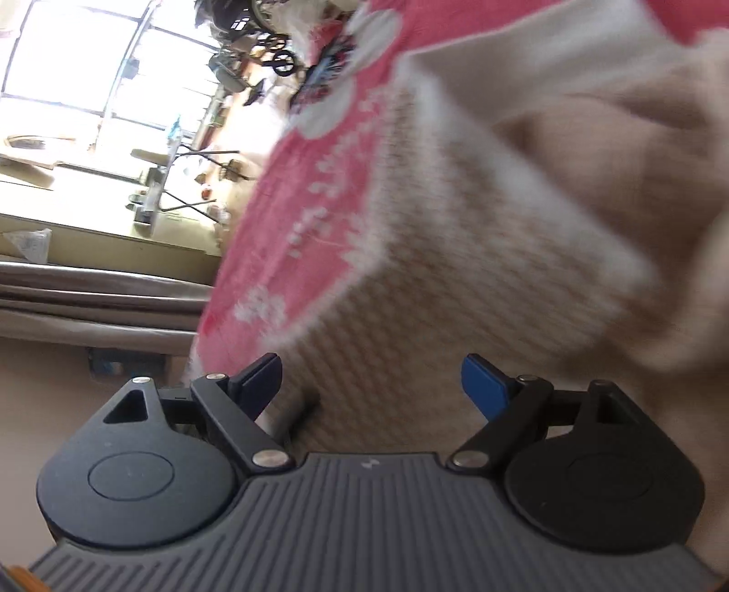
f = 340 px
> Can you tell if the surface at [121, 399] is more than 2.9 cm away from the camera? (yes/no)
Yes.
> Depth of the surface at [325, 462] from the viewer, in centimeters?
Roughly 5.9 cm.
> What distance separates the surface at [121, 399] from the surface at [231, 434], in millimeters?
Roughly 40 mm.
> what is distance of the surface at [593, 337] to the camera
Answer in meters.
Roughly 0.129 m.
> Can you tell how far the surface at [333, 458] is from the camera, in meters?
Roughly 0.060 m.
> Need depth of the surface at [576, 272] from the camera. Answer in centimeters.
Roughly 13.2 cm.
